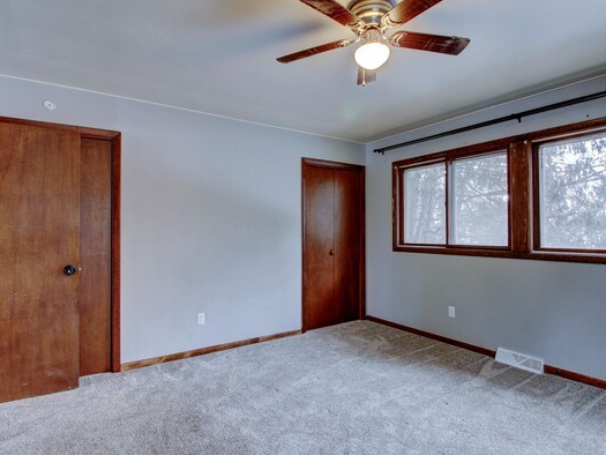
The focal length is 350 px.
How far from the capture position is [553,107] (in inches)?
112

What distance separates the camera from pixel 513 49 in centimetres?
226

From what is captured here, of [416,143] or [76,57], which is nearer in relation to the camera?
[76,57]

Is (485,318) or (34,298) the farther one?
(485,318)

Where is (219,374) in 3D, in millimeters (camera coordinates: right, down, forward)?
(-708, 1258, 2995)

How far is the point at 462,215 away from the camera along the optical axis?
12.1 feet

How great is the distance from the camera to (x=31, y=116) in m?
2.79

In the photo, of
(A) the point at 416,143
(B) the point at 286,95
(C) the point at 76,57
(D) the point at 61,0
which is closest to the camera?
(D) the point at 61,0

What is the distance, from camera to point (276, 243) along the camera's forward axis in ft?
13.2

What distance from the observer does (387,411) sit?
7.73 feet

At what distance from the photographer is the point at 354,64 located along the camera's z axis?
8.05 feet

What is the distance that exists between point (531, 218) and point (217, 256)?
118 inches

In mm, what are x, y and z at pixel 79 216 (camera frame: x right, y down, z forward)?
(-1789, -88, 2834)

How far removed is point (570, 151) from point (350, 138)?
236cm

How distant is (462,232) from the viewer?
3689mm

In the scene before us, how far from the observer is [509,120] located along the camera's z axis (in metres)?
3.20

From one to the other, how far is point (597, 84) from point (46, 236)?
440 centimetres

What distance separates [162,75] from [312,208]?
2.26 m

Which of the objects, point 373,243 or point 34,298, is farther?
point 373,243

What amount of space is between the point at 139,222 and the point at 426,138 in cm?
309

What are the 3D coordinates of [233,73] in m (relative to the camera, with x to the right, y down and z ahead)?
(-0.51, -1.15, 2.62)

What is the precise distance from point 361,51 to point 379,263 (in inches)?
126

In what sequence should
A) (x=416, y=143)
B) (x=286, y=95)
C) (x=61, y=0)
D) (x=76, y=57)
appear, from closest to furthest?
(x=61, y=0)
(x=76, y=57)
(x=286, y=95)
(x=416, y=143)
